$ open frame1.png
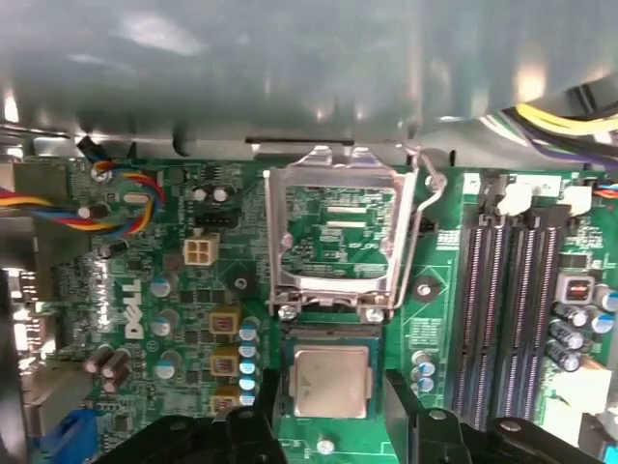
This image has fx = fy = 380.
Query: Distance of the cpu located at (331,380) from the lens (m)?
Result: About 0.158 m.
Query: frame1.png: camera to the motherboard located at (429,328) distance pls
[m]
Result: About 0.159 m.
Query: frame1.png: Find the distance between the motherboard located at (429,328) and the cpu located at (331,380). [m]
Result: About 0.046 m.
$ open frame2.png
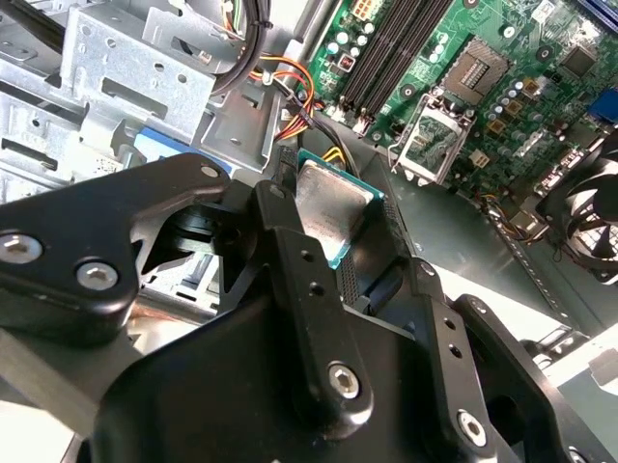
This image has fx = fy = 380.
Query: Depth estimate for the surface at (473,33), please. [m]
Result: About 0.285 m.
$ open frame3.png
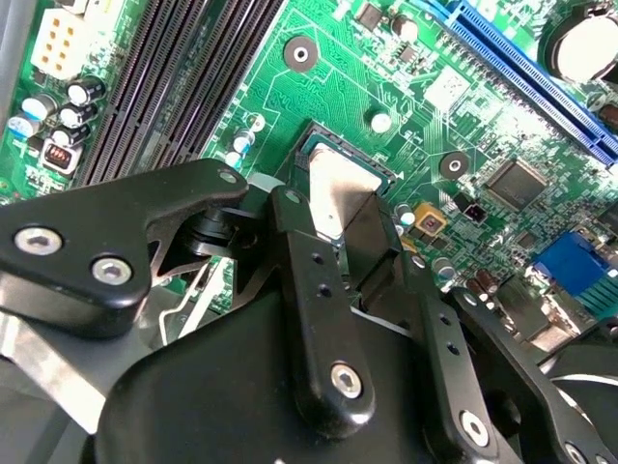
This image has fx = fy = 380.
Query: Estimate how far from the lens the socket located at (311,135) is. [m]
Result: About 0.145 m.
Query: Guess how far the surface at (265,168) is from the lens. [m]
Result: About 0.156 m.
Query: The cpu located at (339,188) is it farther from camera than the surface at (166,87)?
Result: Yes.
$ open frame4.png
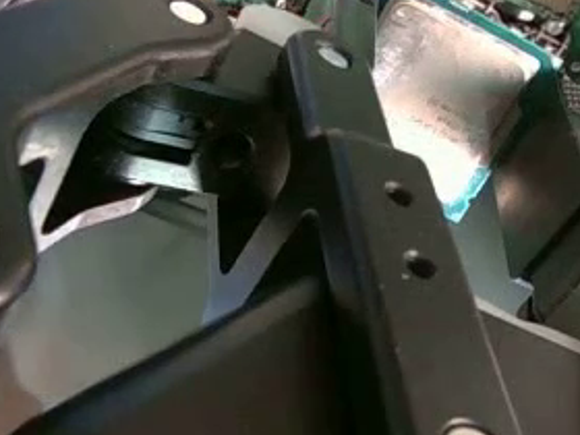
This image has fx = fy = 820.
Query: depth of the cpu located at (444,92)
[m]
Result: About 0.146 m.
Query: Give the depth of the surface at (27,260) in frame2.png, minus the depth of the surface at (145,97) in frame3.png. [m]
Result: -0.074 m.
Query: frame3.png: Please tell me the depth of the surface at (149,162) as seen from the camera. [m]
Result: About 0.147 m.
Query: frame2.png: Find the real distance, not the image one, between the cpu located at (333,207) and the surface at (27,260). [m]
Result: About 0.107 m.
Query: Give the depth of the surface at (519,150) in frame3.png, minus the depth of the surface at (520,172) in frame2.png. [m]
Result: -0.200 m.
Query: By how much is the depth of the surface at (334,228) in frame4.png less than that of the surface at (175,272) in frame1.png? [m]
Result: 0.070 m.
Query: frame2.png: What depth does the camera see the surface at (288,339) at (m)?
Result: About 0.072 m.
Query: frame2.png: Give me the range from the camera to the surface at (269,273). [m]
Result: About 0.089 m.
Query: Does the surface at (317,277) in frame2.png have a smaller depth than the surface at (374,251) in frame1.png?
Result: Yes.
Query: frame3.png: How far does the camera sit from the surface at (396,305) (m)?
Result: About 0.109 m.
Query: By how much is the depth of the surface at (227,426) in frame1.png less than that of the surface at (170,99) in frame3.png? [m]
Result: 0.034 m.
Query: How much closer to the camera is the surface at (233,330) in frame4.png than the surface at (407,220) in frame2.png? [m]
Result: 0.190 m.
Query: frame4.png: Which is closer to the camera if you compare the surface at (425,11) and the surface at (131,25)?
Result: The surface at (131,25).
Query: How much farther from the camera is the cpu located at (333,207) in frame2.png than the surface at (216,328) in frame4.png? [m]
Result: 0.075 m.
